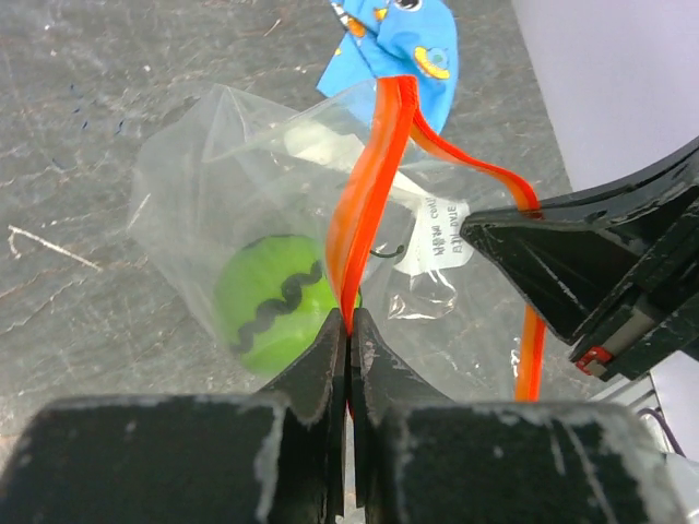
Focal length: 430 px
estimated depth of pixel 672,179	13.7 cm
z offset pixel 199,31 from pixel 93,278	9.5 cm
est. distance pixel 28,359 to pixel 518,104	71.4 cm
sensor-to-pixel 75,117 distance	35.7 cm
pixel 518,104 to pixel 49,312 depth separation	37.4 cm
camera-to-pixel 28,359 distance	30.6 cm
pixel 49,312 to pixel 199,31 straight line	30.6 cm
